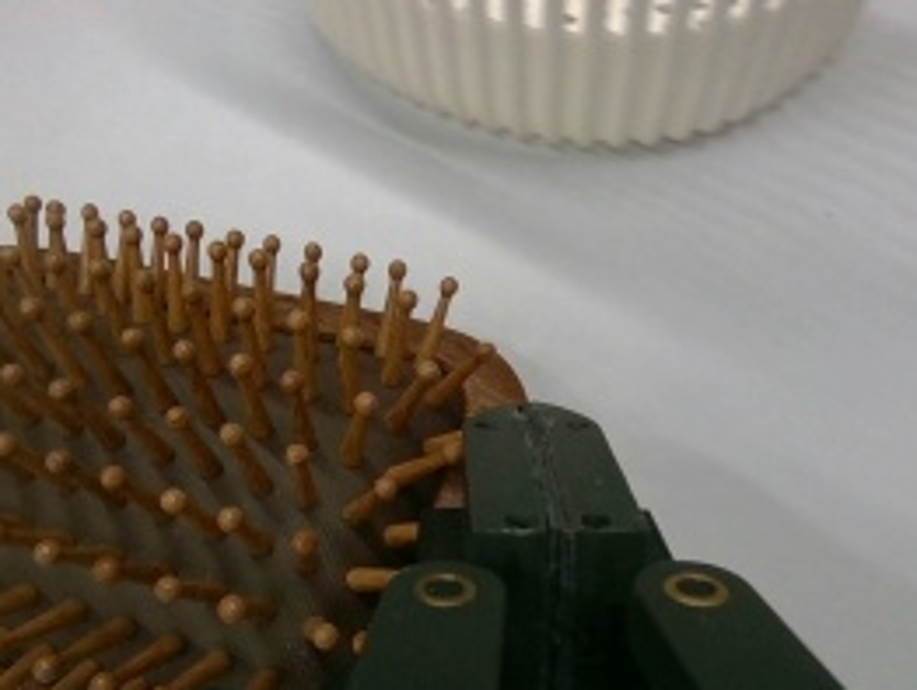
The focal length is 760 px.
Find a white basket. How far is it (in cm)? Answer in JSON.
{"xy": [586, 71], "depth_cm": 15.2}
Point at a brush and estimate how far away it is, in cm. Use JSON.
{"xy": [99, 446], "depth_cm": 10.6}
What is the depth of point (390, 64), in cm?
17.6
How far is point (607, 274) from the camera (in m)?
0.16
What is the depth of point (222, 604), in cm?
8.9
